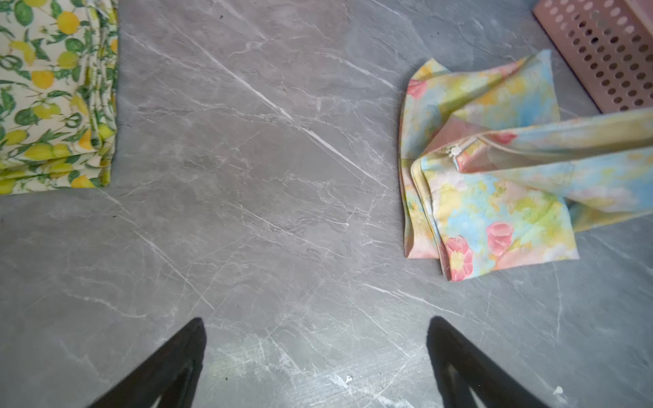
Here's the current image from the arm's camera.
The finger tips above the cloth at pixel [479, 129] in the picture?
No
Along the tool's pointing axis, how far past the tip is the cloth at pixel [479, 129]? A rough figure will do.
20 centimeters
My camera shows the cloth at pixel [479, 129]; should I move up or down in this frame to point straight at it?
Up
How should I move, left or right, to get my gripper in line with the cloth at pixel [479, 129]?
Right
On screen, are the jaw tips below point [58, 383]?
No
